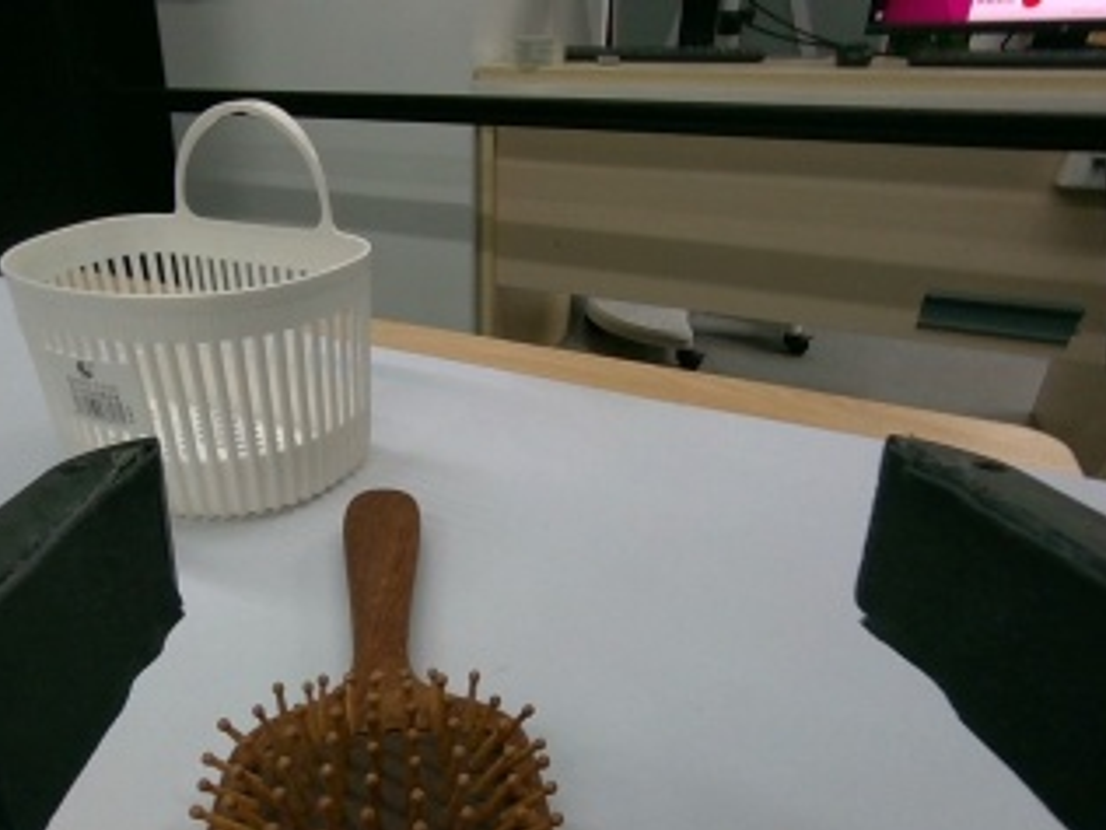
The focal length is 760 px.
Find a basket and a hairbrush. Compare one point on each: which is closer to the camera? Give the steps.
Basket: pixel (190, 313), depth ≈ 26.9 cm
Hairbrush: pixel (393, 758), depth ≈ 17.8 cm
Compare the depths: 17.8 < 26.9
Closer: hairbrush
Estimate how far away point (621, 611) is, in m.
0.265
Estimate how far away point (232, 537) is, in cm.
30.7
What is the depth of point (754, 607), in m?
0.267
